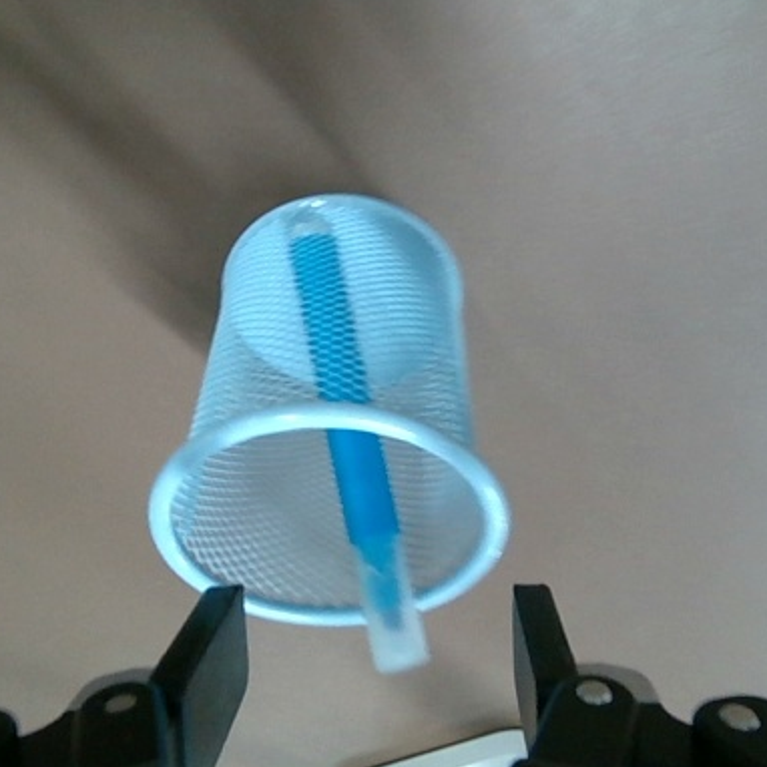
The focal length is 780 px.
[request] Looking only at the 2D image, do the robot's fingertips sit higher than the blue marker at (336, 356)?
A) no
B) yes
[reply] A
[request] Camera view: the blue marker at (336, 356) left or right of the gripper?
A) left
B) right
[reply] A
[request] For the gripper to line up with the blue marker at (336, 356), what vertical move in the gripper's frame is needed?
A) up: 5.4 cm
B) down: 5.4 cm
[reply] A
